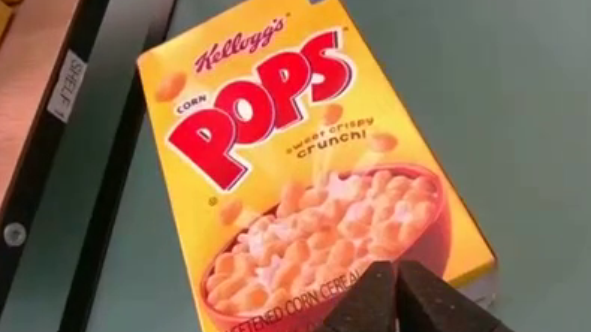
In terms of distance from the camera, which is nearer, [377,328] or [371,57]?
[377,328]

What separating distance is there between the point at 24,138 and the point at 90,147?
0.049m

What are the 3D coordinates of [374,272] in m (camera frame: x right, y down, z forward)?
(0.016, 0.021, 0.095)

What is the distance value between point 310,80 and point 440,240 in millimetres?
61

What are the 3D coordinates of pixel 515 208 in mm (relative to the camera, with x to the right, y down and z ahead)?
(68, 13, 142)

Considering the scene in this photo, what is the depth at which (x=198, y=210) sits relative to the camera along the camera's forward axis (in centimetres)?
13.3

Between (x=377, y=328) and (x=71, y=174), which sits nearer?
(x=377, y=328)

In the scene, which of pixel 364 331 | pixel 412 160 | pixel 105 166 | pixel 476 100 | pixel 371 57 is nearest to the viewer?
pixel 364 331

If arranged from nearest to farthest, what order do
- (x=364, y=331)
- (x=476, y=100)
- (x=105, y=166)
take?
1. (x=364, y=331)
2. (x=476, y=100)
3. (x=105, y=166)

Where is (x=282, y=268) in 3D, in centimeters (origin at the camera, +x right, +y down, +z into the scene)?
(-0.3, 2.5, 11.7)

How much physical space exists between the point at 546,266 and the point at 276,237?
0.078 m

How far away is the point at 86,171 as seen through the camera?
21.3cm

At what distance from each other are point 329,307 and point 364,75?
0.065 metres

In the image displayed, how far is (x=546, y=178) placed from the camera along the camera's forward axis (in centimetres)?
14.3

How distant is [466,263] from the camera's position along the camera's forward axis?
4.09 inches

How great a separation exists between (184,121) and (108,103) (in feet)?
0.316

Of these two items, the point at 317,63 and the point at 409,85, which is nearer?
the point at 317,63

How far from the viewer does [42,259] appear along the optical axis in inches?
7.77

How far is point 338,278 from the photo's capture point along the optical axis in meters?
0.111

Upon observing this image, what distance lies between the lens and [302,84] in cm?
14.2

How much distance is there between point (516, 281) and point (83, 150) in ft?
0.596

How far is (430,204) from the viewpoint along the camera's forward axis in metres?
0.112

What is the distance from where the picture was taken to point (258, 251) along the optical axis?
12.1 centimetres
